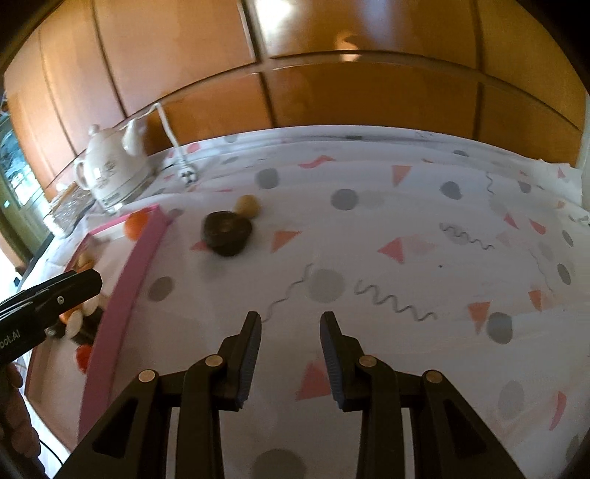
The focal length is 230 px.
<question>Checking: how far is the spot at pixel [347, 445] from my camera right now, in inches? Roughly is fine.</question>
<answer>4 in</answer>
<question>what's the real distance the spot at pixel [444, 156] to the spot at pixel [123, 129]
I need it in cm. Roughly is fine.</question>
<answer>65 cm</answer>
